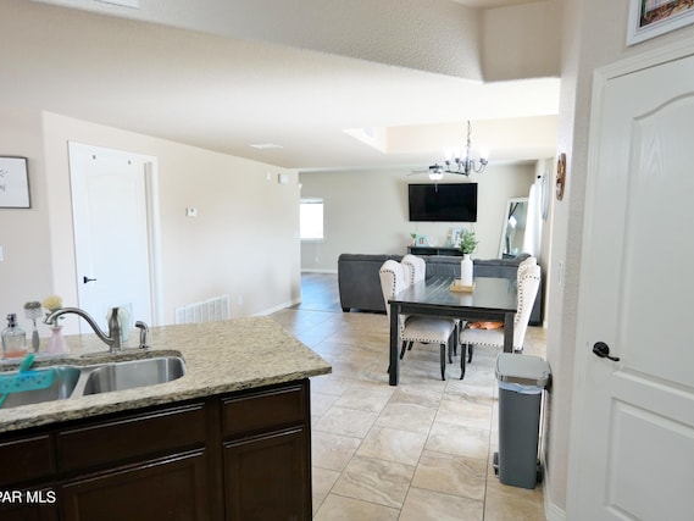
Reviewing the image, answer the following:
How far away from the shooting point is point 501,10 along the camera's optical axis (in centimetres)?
246

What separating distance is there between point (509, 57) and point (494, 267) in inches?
144

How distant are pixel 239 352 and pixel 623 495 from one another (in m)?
1.71

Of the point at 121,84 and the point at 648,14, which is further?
the point at 121,84

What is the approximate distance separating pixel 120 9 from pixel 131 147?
250 cm

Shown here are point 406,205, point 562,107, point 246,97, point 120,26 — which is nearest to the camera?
point 120,26

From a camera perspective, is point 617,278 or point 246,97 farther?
point 246,97

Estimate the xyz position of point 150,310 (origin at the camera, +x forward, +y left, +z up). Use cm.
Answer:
(431, 201, -51)

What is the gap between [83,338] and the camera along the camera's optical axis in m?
2.09

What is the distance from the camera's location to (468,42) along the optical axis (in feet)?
7.97

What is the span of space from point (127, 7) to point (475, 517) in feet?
9.15

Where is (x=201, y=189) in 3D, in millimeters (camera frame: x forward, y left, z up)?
(4894, 1696, 829)

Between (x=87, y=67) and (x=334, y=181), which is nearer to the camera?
(x=87, y=67)

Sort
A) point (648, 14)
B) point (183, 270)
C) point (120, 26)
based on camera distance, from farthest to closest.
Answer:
point (183, 270)
point (120, 26)
point (648, 14)

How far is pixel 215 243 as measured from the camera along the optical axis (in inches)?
202

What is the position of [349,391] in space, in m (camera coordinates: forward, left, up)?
(3.49, -0.02, -1.10)

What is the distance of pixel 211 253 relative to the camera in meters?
5.10

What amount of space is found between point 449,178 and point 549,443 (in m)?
7.38

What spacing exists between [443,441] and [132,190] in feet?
11.6

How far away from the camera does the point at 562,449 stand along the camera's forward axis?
6.24 feet

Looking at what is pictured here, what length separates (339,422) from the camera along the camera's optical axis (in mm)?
2972

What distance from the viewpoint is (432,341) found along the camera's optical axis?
3.64m

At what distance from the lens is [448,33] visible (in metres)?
2.38
